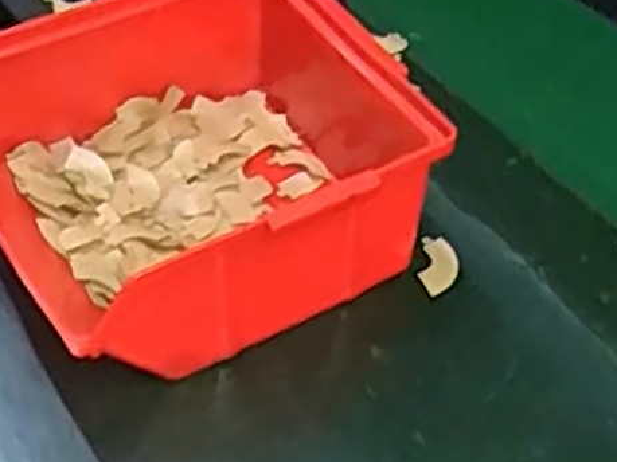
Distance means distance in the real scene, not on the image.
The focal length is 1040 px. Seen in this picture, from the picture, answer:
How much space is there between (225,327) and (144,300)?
0.038m

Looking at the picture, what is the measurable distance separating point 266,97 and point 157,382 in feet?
0.431

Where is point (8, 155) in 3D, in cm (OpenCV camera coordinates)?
(-10.5, -2.7, 36.3)

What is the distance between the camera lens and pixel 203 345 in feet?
1.056

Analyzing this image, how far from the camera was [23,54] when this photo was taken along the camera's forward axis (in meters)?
0.347

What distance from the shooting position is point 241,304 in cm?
31.5

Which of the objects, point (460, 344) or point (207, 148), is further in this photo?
point (207, 148)

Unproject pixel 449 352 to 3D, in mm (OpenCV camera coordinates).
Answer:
(46, 40, 346)

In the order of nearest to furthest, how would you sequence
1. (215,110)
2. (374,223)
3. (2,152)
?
(374,223) → (2,152) → (215,110)

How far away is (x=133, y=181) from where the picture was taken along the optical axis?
0.371m

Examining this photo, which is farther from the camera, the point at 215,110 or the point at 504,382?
the point at 215,110

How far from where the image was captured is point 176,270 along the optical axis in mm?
288

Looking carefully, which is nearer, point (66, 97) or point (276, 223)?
point (276, 223)

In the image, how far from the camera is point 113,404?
326mm

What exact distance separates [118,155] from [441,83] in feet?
0.491

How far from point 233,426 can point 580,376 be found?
4.48 inches

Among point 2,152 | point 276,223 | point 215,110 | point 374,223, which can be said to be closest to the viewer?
point 276,223

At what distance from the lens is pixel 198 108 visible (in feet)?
1.325

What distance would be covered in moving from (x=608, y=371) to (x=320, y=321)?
0.312 feet

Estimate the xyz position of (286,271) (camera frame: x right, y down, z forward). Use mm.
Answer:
(-6, 12, 313)

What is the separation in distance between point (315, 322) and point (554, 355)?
0.261ft

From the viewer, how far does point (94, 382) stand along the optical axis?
33.0 cm

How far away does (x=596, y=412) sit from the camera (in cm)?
33.4
